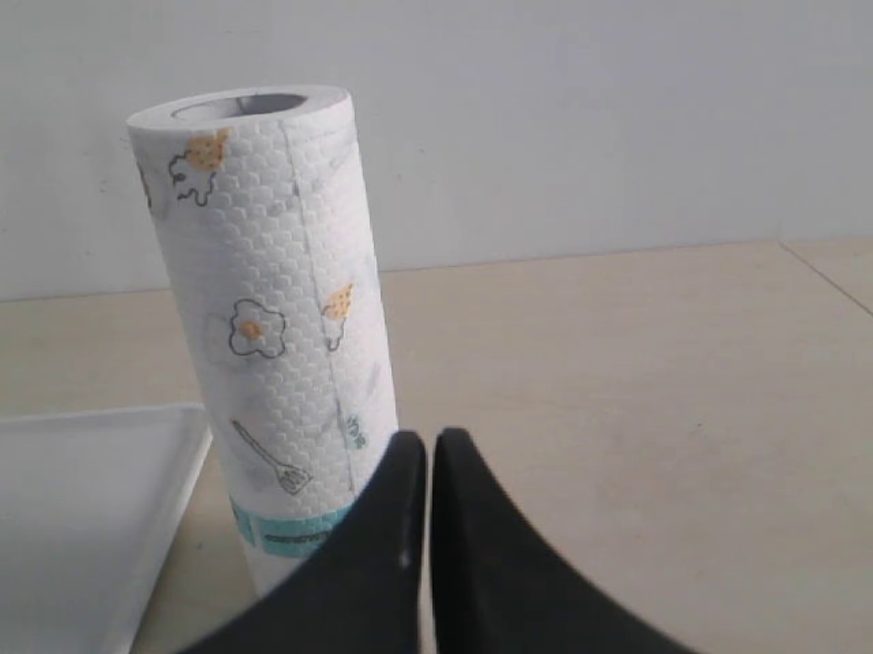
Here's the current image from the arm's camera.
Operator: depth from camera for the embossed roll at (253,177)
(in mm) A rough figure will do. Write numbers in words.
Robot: two hundred twenty-two millimetres
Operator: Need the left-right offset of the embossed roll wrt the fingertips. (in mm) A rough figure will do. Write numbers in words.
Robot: left fifty-eight millimetres
